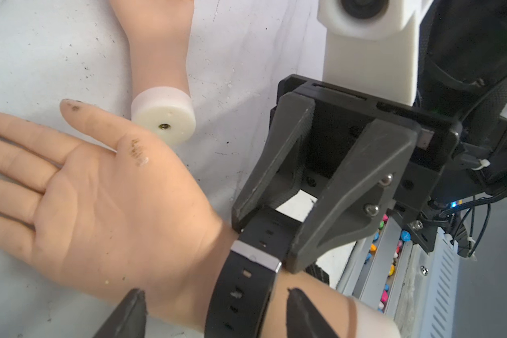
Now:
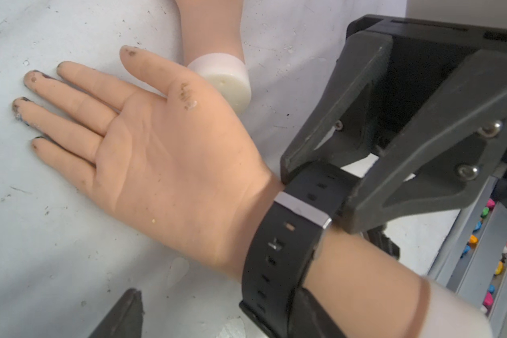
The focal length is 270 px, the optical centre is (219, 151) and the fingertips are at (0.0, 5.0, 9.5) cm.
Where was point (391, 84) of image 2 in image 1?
[314, 138]
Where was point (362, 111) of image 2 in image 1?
[294, 159]
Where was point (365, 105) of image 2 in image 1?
[296, 154]
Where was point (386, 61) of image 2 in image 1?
[311, 120]
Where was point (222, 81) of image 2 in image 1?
[169, 112]
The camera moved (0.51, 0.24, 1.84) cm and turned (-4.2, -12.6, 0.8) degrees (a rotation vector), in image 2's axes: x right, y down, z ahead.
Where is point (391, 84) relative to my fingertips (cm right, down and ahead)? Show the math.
Match in image 1: (314, 138)
Lens distortion: small, but non-square pixels can throw off triangulation
Estimated depth ≈ 13.6 cm
Right of the camera ≈ 8.7 cm
Down from the camera ≈ -3.2 cm
Offset = (right, down, depth) − fingertips = (8.7, -3.2, 13.6) − (0.0, 5.0, 9.5) = (8.7, -8.2, 4.1) cm
Is that point where the fingertips would close? no
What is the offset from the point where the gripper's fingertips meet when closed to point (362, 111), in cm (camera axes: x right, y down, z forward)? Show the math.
Match in image 1: (294, 159)
Lens distortion: small, but non-square pixels can throw off triangulation
Estimated depth ≈ 13.6 cm
Right of the camera = (x − centre x) × depth / focal length = (362 − 219) × 13.6 / 270 = 7.2 cm
Down from the camera = (y − centre y) × depth / focal length = (111 − 151) × 13.6 / 270 = -2.0 cm
Offset = (right, down, depth) − fingertips = (7.2, -2.0, 13.6) − (0.0, 5.0, 9.5) = (7.2, -7.0, 4.1) cm
Is that point where the fingertips would close? no
